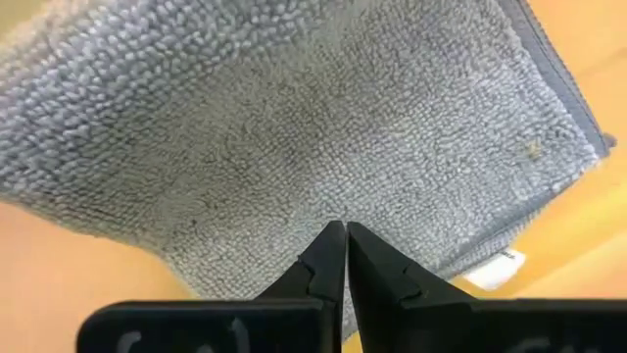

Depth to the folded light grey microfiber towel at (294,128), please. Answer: 10.8 cm
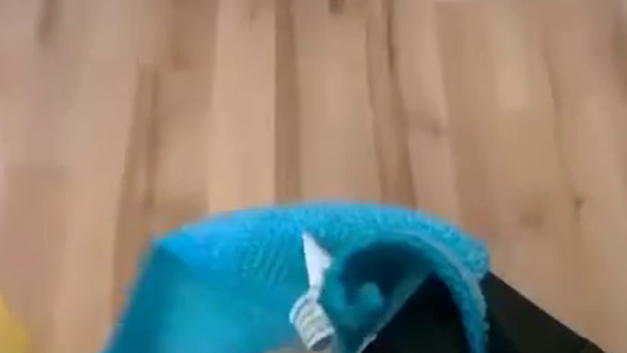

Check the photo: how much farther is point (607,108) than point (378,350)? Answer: 36.5 cm
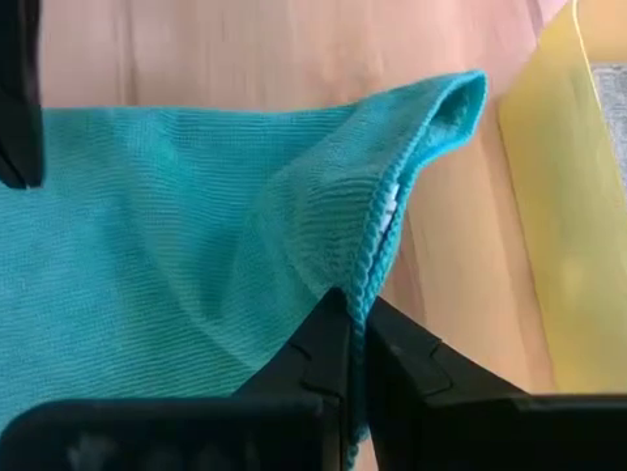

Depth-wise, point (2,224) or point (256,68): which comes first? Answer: point (2,224)
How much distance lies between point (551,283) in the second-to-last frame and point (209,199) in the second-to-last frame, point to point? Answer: 24.6 cm
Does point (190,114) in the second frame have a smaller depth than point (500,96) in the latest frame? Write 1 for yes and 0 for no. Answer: 0
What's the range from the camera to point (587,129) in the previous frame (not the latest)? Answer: 42.9 cm
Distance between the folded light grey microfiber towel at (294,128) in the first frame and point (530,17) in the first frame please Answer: 8.9 cm
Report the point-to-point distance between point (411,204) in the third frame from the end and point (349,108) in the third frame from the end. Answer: 4.7 cm
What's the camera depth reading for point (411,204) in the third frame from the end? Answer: 12.8 cm
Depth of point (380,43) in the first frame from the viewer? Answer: 10.1 cm
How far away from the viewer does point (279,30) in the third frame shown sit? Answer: 21.0 cm
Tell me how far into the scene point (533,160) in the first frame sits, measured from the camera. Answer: 12.6 cm
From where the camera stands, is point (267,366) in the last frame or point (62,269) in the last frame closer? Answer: point (267,366) in the last frame
